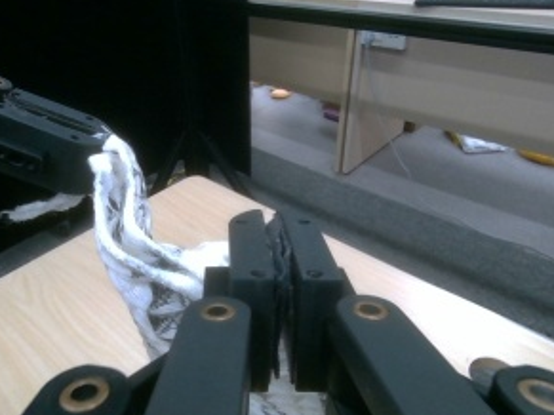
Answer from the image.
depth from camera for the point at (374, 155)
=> approx. 2.02 meters
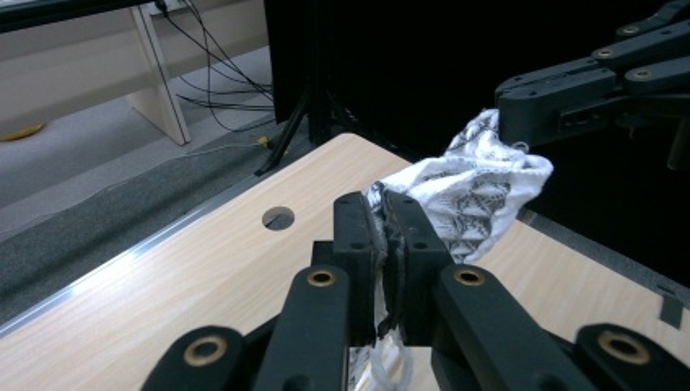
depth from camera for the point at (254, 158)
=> approx. 1.59 meters
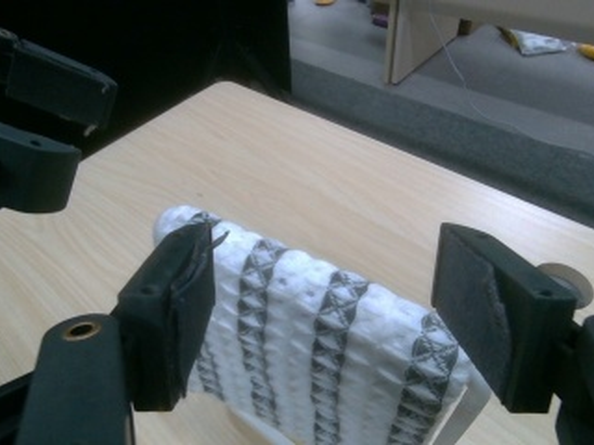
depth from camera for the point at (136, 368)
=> approx. 0.07 meters
